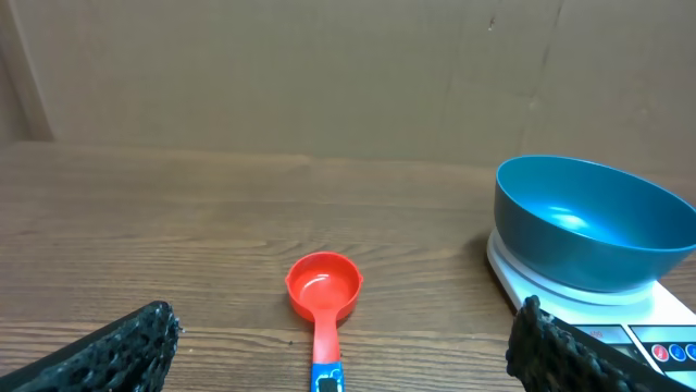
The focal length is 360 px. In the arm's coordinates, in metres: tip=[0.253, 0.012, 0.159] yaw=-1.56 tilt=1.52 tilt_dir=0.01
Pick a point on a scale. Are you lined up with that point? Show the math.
Scale: at (636, 319)
Going straight down, the gripper lands: below the picture
Error right in the picture ≈ 0.257 m
Error up in the picture ≈ 0.144 m
Picture right, in the arm's axes = (cos(yaw), sin(yaw)) = (cos(-1.56), sin(-1.56)) = (0.011, -1.000)
Picture up, in the arm's axes = (-sin(yaw), cos(yaw)) = (1.000, 0.011)
Move = error right * picture right + error up * picture up = 0.257 * (0.011, -1.000) + 0.144 * (1.000, 0.011) = (0.147, -0.255) m
New position = tip + move = (0.253, 0.012) + (0.147, -0.255) = (0.400, -0.243) m
Distance to move = sqrt(0.147^2 + (-0.255)^2) = 0.294 m
Lined up (within 0.02 m)? 0.294 >= 0.02, so no
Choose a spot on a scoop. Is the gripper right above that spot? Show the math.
Scoop: at (324, 278)
Going straight down, the gripper lands: below the picture
Error right in the picture ≈ -0.012 m
Error up in the picture ≈ 0.185 m
Picture right, in the arm's axes = (cos(yaw), sin(yaw)) = (cos(-1.56), sin(-1.56)) = (0.011, -1.000)
Picture up, in the arm's axes = (-sin(yaw), cos(yaw)) = (1.000, 0.011)
Move = error right * picture right + error up * picture up = -0.012 * (0.011, -1.000) + 0.185 * (1.000, 0.011) = (0.185, 0.014) m
New position = tip + move = (0.253, 0.012) + (0.185, 0.014) = (0.438, 0.026) m
Distance to move = sqrt(0.185^2 + 0.014^2) = 0.186 m
Lined up (within 0.02 m)? 0.186 >= 0.02, so no
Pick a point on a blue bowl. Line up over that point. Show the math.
Blue bowl: at (598, 229)
Going straight down, the gripper lands: below the picture
Error right in the picture ≈ 0.279 m
Error up in the picture ≈ 0.249 m
Picture right, in the arm's axes = (cos(yaw), sin(yaw)) = (cos(-1.56), sin(-1.56)) = (0.011, -1.000)
Picture up, in the arm's axes = (-sin(yaw), cos(yaw)) = (1.000, 0.011)
Move = error right * picture right + error up * picture up = 0.279 * (0.011, -1.000) + 0.249 * (1.000, 0.011) = (0.252, -0.276) m
New position = tip + move = (0.253, 0.012) + (0.252, -0.276) = (0.505, -0.264) m
Distance to move = sqrt(0.252^2 + (-0.276)^2) = 0.374 m
Lined up before the move (within 0.02 m)? 0.374 >= 0.02, so no
